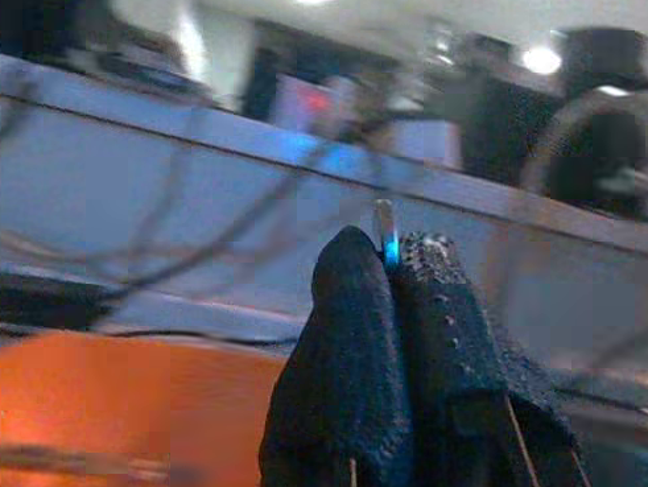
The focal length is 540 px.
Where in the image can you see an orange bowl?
[90,399]

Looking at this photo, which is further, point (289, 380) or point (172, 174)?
point (172, 174)

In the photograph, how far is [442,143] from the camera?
542 millimetres

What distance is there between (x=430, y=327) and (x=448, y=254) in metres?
0.02

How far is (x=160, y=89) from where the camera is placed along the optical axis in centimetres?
50.1

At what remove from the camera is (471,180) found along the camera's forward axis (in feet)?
1.88

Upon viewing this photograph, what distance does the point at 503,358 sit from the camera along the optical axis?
0.07m

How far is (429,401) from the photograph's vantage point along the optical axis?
0.06m

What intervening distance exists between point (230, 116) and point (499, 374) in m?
0.50

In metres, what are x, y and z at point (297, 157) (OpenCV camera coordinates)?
(-0.027, -0.088, 0.547)

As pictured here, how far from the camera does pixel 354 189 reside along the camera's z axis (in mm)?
576

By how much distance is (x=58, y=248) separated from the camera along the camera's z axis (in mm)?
540

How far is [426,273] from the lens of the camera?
0.08 meters

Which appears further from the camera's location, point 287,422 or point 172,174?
point 172,174

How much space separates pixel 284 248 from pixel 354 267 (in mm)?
498

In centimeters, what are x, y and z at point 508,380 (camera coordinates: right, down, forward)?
(2.2, 1.6, 6.3)

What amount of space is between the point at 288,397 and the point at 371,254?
0.03 meters

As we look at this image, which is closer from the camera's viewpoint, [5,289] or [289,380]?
[289,380]
